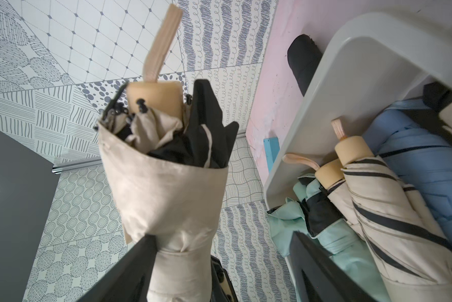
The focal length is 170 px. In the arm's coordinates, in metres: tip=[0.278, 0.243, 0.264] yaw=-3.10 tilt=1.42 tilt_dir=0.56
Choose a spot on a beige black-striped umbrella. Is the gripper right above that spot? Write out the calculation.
Beige black-striped umbrella: pixel (422, 271)
Spot straight below the gripper: (221, 243)
Error right in the image ≈ 0.035 m
Error up in the image ≈ -0.035 m
Image right, in the arm's axes = (cos(yaw), sin(yaw)) = (cos(-3.10), sin(-3.10)) = (-0.999, -0.042)
Image up, in the arm's axes = (-sin(yaw), cos(yaw)) = (0.042, -0.999)
Move = error right * image right + error up * image up = 0.035 * (-0.999, -0.042) + (-0.035) * (0.042, -0.999) = (-0.036, 0.033) m
Target = tip + move = (0.278, 0.243) + (-0.036, 0.033) = (0.242, 0.276) m
Length of the move = sqrt((-0.036)^2 + 0.033^2) = 0.049 m
Lined up (within 0.02 m)? 0.049 >= 0.02, so no
